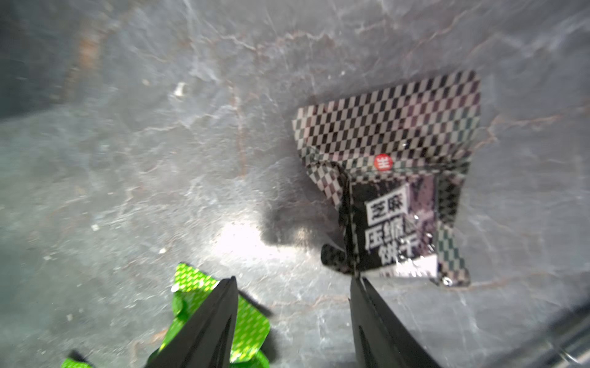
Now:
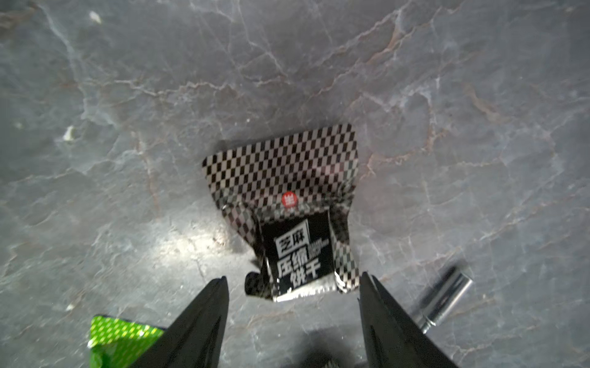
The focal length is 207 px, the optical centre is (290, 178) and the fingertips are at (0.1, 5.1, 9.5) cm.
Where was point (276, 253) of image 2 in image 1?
[366, 219]
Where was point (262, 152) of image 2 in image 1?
[356, 107]
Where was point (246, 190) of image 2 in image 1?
[334, 149]
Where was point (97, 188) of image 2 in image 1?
[195, 141]
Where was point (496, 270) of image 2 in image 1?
out of view
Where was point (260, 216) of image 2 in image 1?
[350, 175]
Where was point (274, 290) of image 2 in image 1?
[358, 264]
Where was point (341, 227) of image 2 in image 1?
[449, 201]
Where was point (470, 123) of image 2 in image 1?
out of view
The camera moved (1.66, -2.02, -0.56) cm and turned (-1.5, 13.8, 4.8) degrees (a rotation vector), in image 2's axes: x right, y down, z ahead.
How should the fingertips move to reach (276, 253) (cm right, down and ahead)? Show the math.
In image 1: (366, 219)
Lens distortion: small
Without the rotation = (366, 219) rotated by (1.5, -13.8, -4.8) degrees = (316, 207)
Shift in y = 207 − 253 = -46 px
Pixels from centre = 207 − 178 = 29 px
Depth = (focal length × move down − pixels from centre × move ahead) ÷ shift = (207 × (-2.02) − 29 × (-0.56)) ÷ (-46) = (-418.14 − (-16.24)) ÷ (-46) = -401.9 ÷ (-46) = 8.7 cm
Right of the camera ≈ -0.6 cm
Down from the camera ≈ 3.0 cm
Offset = (right, down, depth) − fingertips = (-0.6, 3.0, 8.7) − (0.1, 5.1, 9.5) = (-0.7, -2.1, -0.8) cm
Is that point where the fingertips would close? no
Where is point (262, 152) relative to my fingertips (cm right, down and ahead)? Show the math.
In image 1: (356, 107)
Lens distortion: small
Without the rotation = (356, 107) rotated by (1.5, -13.8, -4.8) degrees = (298, 101)
Shift in y = 101 − 152 = -51 px
Pixels from centre = 101 − 178 = -77 px
Depth = (focal length × move down − pixels from centre × move ahead) ÷ shift = (207 × (-2.02) − (-77) × (-0.56)) ÷ (-51) = (-418.14 − 43.12) ÷ (-51) = -461.26 ÷ (-51) = 9.0 cm
Right of the camera = (x − centre x) × depth ÷ focal length = (262 − 290) × 9.0 ÷ 207 = -1.2 cm
Down from the camera = (y − centre y) × depth ÷ focal length = (152 − 178) × 9.0 ÷ 207 = -1.1 cm
Offset = (right, down, depth) − fingertips = (-1.2, -1.1, 9.0) − (0.1, 5.1, 9.5) = (-1.3, -6.2, -0.5) cm
Is that point where the fingertips would close? no
